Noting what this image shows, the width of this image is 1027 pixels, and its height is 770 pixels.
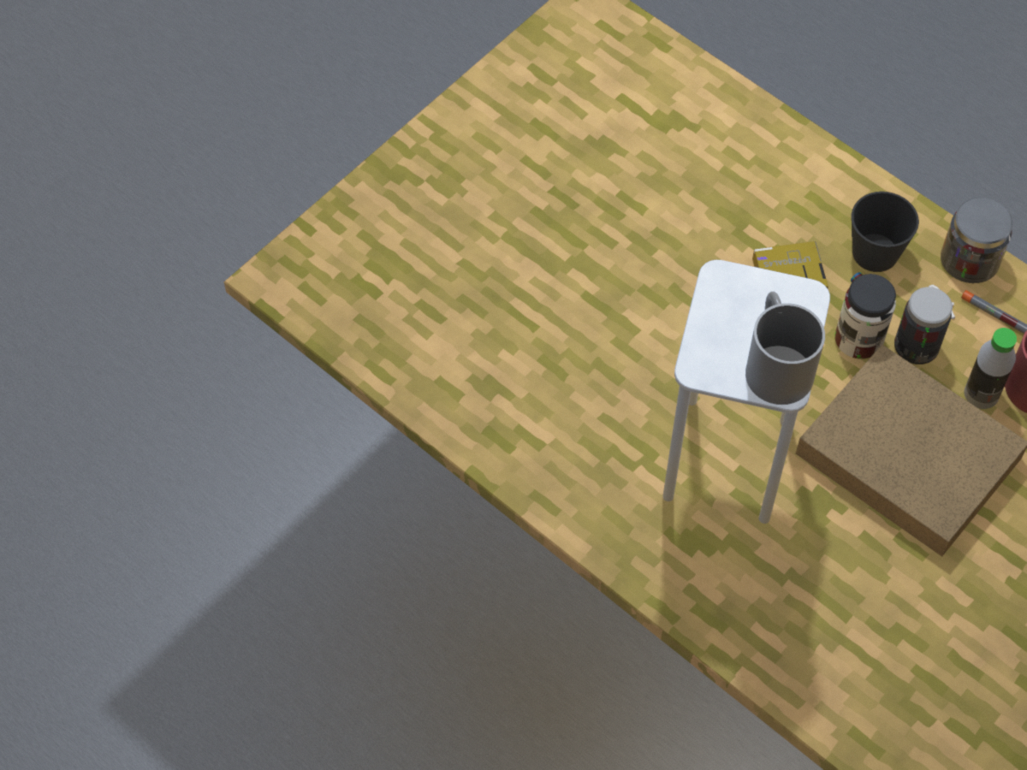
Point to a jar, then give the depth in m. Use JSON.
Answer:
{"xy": [923, 325], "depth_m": 2.571}

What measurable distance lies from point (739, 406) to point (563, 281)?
11.94 inches

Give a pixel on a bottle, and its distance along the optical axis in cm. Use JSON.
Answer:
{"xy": [991, 370], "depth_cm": 253.8}

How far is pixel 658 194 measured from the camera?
2794 mm

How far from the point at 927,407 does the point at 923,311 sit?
0.408 ft

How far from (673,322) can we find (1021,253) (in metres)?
1.328

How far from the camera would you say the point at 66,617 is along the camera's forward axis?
3.381 m

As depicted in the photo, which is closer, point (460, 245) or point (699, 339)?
point (699, 339)

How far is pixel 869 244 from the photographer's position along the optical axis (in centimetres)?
265.9

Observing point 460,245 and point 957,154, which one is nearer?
point 460,245

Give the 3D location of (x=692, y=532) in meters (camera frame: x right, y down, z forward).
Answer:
(0.229, 0.188, 2.526)

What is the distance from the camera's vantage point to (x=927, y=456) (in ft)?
8.313

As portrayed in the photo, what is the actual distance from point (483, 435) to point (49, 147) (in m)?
1.645

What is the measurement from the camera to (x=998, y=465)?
2.527 m

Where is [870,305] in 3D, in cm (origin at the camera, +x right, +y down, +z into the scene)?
(46.2, -10.4, 256.2)

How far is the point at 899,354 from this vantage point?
2.653 m

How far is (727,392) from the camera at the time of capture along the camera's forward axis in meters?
2.273

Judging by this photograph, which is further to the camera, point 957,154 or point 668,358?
point 957,154

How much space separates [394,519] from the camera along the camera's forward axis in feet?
11.411
